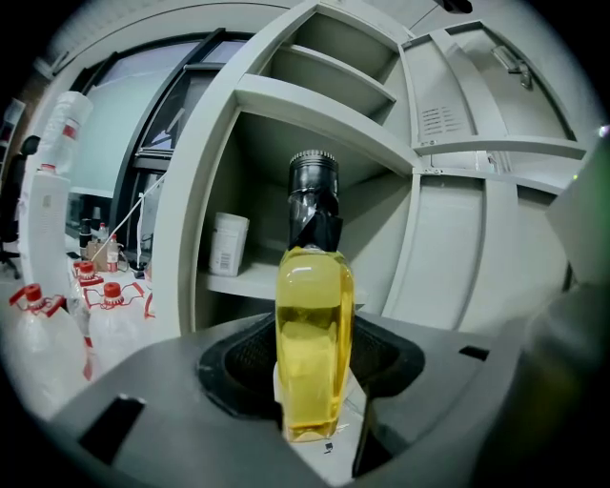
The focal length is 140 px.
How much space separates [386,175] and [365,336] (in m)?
0.282

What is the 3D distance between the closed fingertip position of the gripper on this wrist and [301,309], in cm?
3.4

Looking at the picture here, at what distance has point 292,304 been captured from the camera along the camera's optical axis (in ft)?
0.267

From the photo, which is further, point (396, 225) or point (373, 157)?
point (396, 225)

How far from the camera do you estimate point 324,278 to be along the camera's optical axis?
0.080 m

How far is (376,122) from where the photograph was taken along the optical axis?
286 mm

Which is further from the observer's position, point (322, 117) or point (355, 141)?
point (355, 141)

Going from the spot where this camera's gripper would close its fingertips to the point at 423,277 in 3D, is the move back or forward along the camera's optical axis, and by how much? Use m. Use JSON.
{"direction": "forward", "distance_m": 0.047}

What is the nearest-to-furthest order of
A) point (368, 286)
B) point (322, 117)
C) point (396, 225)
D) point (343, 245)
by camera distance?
point (322, 117) → point (396, 225) → point (368, 286) → point (343, 245)

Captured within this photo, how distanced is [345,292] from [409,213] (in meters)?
0.155

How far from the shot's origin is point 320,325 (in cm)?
8.1

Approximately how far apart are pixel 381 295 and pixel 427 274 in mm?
80

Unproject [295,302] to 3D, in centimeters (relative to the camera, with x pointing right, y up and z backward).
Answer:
(-0.6, -3.5, -8.1)

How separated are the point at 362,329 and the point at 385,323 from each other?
0.050 ft

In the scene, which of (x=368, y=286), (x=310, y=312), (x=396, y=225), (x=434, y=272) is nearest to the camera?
(x=310, y=312)

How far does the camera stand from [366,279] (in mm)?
253

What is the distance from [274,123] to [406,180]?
226mm

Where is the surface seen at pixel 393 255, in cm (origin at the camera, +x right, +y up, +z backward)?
(13.7, -2.1, -20.6)

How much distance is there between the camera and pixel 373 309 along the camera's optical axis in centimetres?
21.7

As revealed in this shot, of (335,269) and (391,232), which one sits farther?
(391,232)

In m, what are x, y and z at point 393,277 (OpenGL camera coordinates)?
(0.133, -0.053, -0.197)

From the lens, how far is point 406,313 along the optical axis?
165mm

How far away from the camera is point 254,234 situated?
1.652 ft

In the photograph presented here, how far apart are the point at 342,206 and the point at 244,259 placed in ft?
0.972

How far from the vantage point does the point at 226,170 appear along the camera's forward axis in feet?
0.750

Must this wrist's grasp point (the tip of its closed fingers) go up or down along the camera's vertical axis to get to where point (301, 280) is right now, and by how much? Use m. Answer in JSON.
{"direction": "up", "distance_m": 0.032}

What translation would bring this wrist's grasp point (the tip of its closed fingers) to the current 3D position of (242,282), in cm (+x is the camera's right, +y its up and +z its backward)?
(-9.1, 0.1, -6.6)
